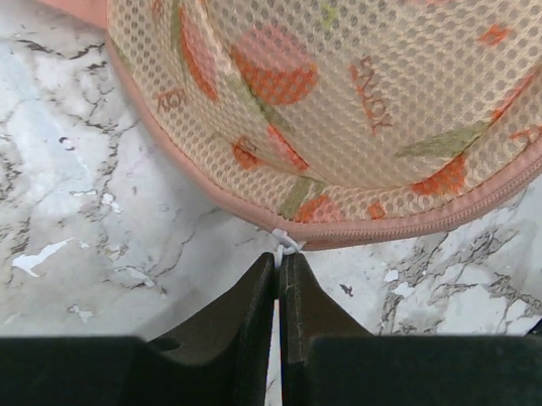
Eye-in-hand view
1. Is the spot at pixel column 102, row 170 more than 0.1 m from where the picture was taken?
yes
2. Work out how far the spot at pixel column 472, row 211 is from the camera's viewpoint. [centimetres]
about 11.5 cm
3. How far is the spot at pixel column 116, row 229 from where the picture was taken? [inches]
about 6.7 in
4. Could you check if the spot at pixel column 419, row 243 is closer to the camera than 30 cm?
yes
